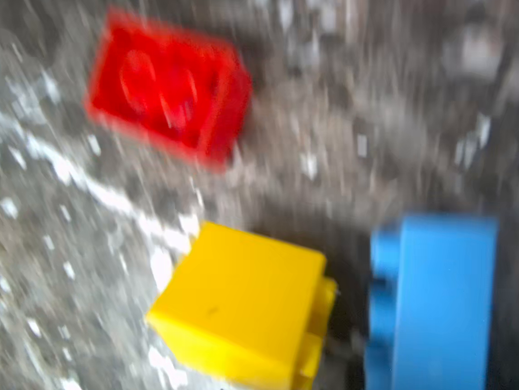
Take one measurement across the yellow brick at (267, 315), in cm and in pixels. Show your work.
True size ≈ 4.3 cm
Opposite edges: (171, 275), (323, 339)
Apparent size = √((323 - 171)² + (339 - 275)²) = 165 px
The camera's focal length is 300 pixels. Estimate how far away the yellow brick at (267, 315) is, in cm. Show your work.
Distance from the camera = focal length · true size / apparent size = 300 · 4.3 / 165 = 7.8 cm
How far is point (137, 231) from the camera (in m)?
0.13
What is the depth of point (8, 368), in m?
0.15
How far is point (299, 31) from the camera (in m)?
0.11
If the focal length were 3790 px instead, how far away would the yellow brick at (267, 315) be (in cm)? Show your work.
Distance from the camera = focal length · true size / apparent size = 3790 · 4.3 / 165 = 98.8 cm
